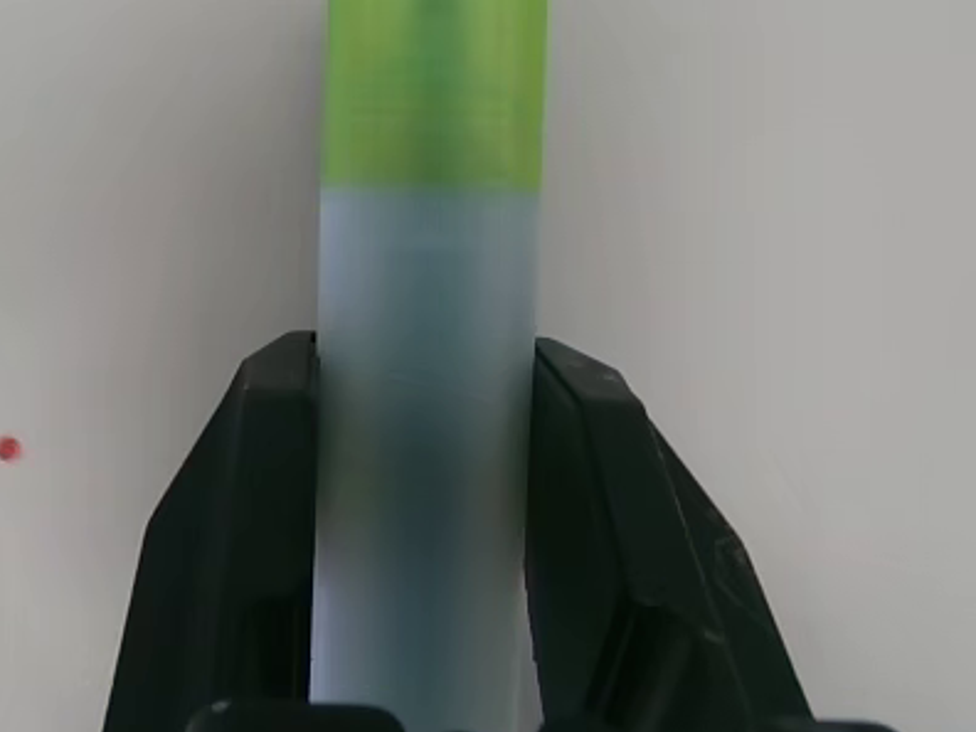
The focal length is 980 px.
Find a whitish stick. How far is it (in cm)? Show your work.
Location: (427, 333)
Edges: (319, 312), (534, 321)
Apparent span = √((534 − 319)² + (321 − 312)²) = 215 px
Real span ≈ 2.4 cm
Depth = focal length × real span / apparent span = 980 × 2.4 / 215 = 10.9 cm
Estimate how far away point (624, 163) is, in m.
0.151
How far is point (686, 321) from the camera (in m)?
0.148
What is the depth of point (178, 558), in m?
0.082
